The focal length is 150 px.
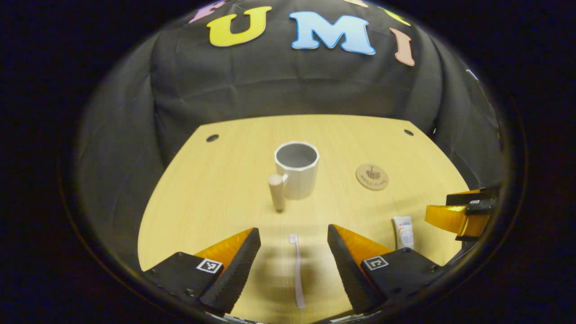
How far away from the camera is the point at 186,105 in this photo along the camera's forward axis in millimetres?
618

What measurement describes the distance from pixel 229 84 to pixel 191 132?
0.425 metres

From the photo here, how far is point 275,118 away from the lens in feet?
2.087

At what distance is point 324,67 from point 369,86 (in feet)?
0.816

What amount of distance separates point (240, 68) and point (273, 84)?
0.200 meters

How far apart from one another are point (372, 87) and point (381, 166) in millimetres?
500

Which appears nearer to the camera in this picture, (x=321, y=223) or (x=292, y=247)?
(x=292, y=247)

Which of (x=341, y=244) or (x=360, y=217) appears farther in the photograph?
(x=360, y=217)

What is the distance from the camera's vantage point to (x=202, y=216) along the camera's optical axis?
0.868 feet

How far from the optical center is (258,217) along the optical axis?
0.879 ft

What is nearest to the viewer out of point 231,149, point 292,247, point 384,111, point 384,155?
point 292,247

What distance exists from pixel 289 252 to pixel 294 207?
0.357ft

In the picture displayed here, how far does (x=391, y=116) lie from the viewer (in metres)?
0.616

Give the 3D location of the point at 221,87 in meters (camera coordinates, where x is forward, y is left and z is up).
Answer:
(0.572, 0.341, 0.442)

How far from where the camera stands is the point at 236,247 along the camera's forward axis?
0.098 meters

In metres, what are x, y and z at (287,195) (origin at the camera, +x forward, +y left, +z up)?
(0.292, 0.002, -0.076)

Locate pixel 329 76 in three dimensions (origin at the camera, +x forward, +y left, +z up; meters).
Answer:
(0.526, -0.192, 0.459)

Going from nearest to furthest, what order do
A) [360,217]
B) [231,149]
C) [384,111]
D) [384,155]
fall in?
[360,217]
[384,155]
[231,149]
[384,111]

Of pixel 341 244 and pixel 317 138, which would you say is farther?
pixel 317 138

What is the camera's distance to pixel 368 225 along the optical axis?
231 mm

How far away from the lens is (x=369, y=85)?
1.717ft

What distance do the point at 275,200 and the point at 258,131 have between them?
396 millimetres

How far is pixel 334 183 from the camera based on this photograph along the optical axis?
1.069 ft
